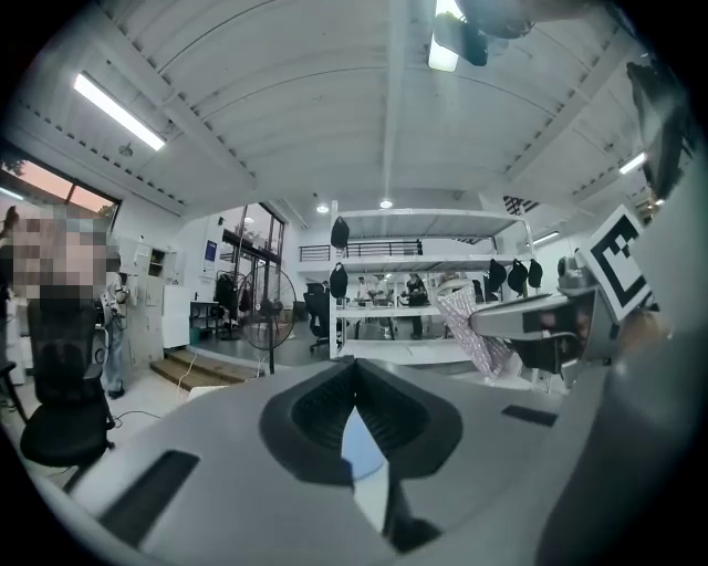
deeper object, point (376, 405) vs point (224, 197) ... Point (224, 197)
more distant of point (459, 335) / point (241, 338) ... Point (241, 338)
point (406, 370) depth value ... 8.8 centimetres
